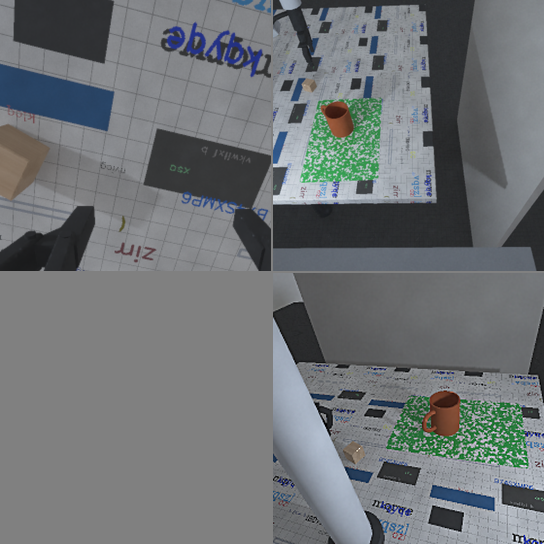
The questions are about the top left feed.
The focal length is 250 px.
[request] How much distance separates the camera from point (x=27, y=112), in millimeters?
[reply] 177 mm
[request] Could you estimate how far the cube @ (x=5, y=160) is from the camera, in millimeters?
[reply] 151 mm
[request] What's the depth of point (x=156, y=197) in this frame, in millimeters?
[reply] 181 mm
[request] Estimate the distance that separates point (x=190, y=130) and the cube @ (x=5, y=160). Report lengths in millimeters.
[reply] 117 mm
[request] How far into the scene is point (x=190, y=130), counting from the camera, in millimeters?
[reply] 169 mm
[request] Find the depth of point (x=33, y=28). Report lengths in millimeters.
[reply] 166 mm
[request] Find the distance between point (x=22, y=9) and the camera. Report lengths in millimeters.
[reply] 164 mm
